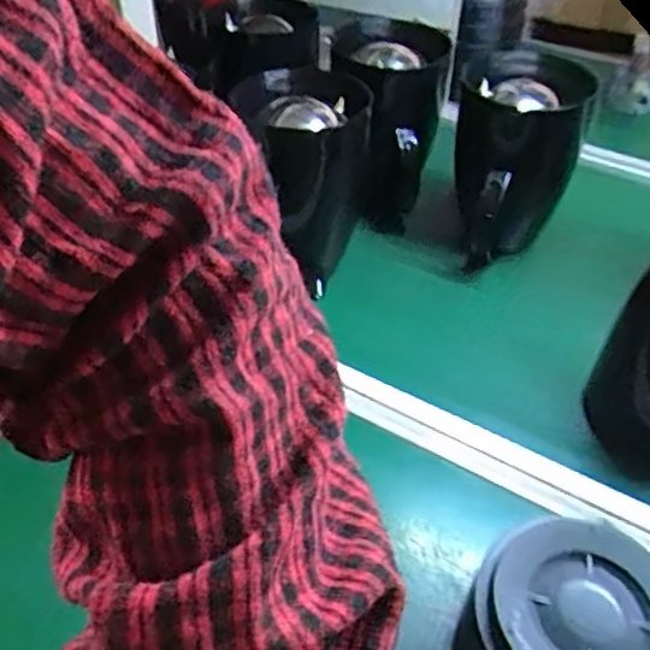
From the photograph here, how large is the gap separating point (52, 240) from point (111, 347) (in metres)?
0.033

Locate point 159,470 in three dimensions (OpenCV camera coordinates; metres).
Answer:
(-0.047, 0.041, 0.193)

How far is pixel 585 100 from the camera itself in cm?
63.8

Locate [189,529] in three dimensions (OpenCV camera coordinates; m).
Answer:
(-0.038, 0.057, 0.190)

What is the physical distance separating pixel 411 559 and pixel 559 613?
128mm

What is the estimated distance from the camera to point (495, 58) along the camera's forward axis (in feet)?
2.327

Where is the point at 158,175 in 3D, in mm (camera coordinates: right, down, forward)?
(-45, -41, 186)

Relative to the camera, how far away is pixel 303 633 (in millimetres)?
192

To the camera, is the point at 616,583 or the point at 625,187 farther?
the point at 625,187

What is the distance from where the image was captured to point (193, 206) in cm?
18.1

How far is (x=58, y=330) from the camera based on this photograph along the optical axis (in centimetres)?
18.7

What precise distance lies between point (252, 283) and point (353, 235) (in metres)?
0.578

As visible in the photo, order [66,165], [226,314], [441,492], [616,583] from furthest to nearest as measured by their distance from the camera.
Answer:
[441,492], [616,583], [226,314], [66,165]

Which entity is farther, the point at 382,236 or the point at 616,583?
the point at 382,236

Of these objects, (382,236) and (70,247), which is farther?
(382,236)

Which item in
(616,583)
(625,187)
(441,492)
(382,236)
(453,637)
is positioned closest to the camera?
(616,583)

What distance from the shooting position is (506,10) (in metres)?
0.875

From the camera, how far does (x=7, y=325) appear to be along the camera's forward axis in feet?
0.576

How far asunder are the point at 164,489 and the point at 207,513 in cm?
1.4

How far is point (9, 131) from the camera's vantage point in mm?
147

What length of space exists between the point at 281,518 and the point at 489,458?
1.287 ft

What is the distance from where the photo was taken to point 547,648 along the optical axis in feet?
1.219

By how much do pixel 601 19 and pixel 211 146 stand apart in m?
1.519
